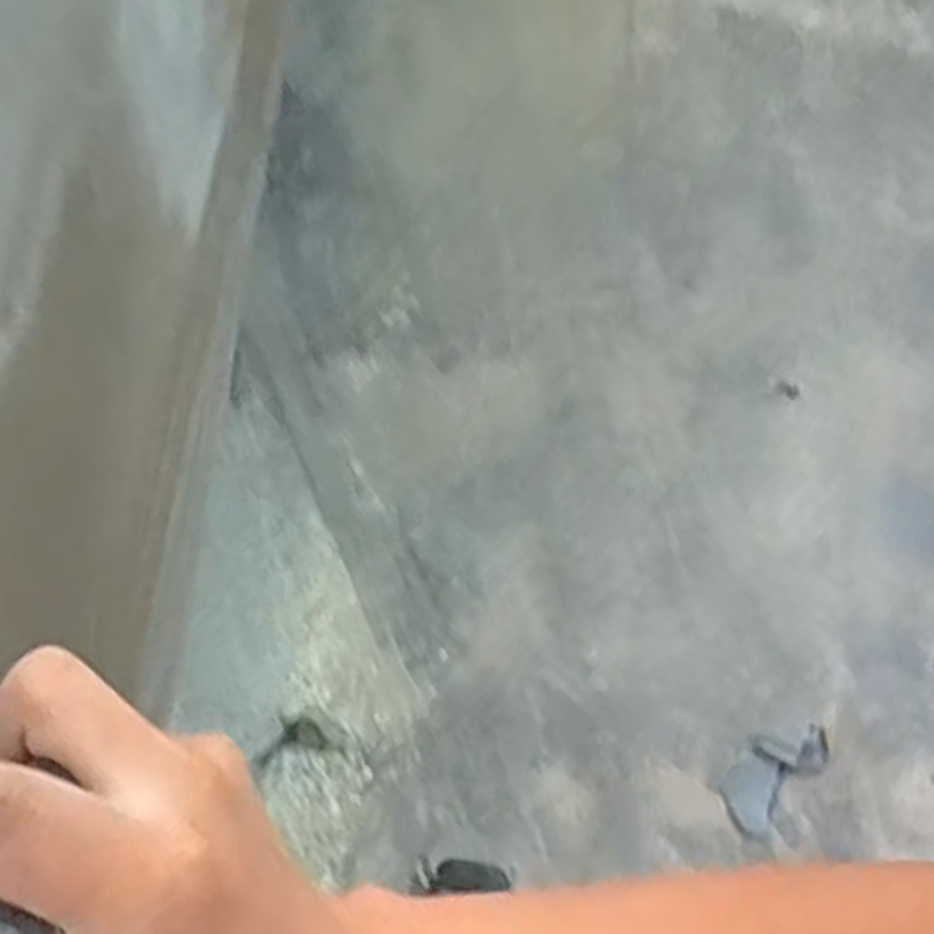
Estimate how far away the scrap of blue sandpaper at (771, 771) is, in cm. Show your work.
Edges: (817, 724), (736, 829)
Physical size ≈ 10.3 cm
Apparent size = √((817 - 736)² + (829 - 724)²) = 133 px
Focal length ≈ 980 px
Distance from the camera = focal length × physical size / apparent size = 980 × 10.3 / 133 = 75.9 cm
